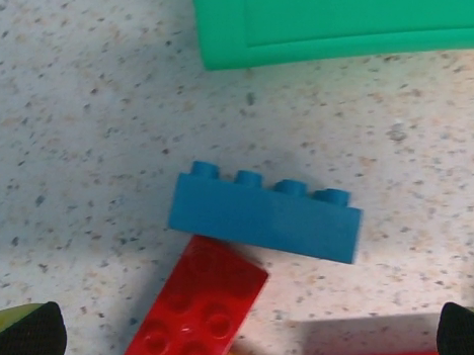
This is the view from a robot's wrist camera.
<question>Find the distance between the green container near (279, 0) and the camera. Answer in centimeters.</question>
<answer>About 12.3cm from the camera.</answer>
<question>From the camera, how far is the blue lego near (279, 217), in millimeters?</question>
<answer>Somewhere near 132mm.</answer>
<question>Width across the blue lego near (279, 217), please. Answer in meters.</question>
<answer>I'd estimate 0.019m.</answer>
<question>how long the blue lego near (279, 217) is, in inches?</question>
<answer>Roughly 2.5in at its longest.</answer>
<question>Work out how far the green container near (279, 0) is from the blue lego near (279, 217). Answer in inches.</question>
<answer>Roughly 2.7in.</answer>
